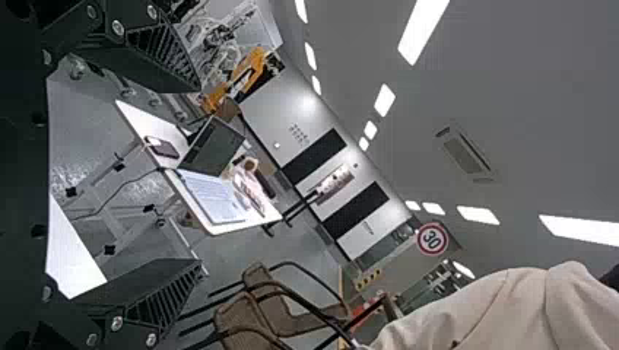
The depth of the red-rimmed round sign at pixel (432, 236) is 461 centimeters.
The depth of the phone at pixel (162, 148) is 114 centimeters.
The red-rimmed round sign at pixel (432, 236) is roughly 46 centimeters across.
Straight-line distance, the phone at pixel (162, 148) to the red-rimmed round sign at pixel (432, 236): 427 centimeters.
